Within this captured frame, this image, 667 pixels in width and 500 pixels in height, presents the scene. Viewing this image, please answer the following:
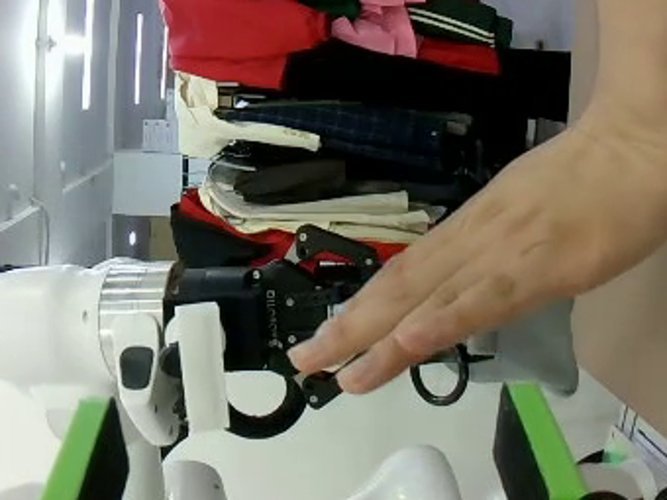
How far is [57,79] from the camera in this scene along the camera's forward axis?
394.2 centimetres

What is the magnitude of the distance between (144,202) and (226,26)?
4.193 metres

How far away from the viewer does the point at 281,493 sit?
6.525ft

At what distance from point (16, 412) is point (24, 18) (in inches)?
92.49

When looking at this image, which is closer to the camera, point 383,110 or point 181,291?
point 181,291

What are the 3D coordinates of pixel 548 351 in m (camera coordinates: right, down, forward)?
(0.118, 0.057, 0.379)

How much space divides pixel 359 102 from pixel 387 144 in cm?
13.4

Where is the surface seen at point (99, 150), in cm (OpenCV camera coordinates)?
(-175.7, -74.0, 511.5)

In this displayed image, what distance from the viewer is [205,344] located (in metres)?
0.390

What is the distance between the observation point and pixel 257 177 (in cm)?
188.3

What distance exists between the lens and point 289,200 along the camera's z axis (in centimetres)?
192.6

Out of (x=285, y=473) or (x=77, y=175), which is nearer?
(x=285, y=473)

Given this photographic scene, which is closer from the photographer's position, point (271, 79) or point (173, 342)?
point (173, 342)

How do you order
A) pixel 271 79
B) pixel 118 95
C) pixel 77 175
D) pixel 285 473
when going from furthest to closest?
pixel 118 95
pixel 77 175
pixel 285 473
pixel 271 79

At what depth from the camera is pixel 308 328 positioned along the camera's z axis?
473 mm

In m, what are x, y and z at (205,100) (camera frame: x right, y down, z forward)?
(-0.352, -0.408, 1.906)

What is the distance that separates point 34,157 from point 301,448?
257.0 cm

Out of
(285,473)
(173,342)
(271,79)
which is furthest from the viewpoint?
(285,473)

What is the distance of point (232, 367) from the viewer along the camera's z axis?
0.474 meters

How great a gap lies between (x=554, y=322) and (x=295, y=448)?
168.6 centimetres

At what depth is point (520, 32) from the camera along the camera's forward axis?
9.830 ft

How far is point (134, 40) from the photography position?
568.4 cm

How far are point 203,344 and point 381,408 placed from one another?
1.652 meters
